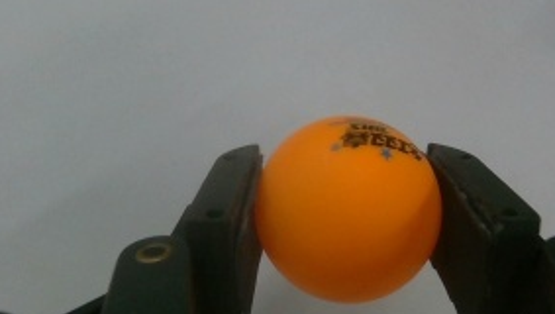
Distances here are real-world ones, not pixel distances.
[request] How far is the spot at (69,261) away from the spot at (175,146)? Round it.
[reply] The spot at (69,261) and the spot at (175,146) sit about 5 centimeters from each other.
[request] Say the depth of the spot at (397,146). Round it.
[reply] The spot at (397,146) is at a depth of 7 centimeters.
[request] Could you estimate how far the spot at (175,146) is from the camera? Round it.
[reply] Seen from the camera, the spot at (175,146) lies at a depth of 17 centimeters.
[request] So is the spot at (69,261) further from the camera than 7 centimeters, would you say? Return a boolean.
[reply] true
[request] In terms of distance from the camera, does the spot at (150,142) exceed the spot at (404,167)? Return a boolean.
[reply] true
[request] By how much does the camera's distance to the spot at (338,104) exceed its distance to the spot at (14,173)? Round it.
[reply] In this image, the spot at (338,104) is behind the spot at (14,173) by roughly 4 centimeters.
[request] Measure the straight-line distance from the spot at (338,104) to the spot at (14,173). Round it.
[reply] The spot at (338,104) and the spot at (14,173) sit about 13 centimeters from each other.
